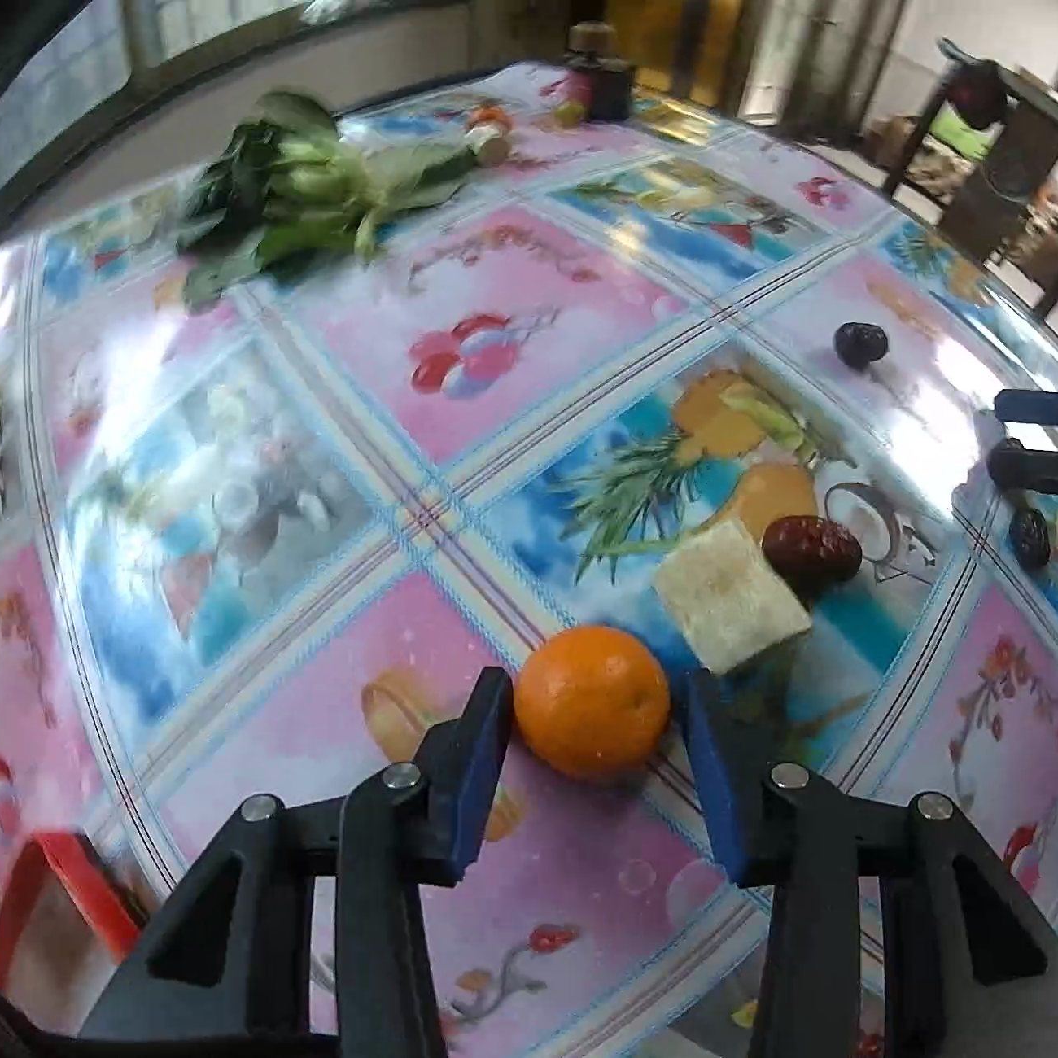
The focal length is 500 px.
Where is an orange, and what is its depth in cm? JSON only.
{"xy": [592, 699], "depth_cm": 9.8}
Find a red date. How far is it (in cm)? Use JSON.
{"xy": [810, 548], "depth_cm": 13.9}
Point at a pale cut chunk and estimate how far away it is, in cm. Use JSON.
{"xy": [728, 593], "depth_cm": 12.4}
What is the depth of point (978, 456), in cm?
18.2
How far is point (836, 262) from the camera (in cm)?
22.9
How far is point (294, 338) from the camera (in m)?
0.172
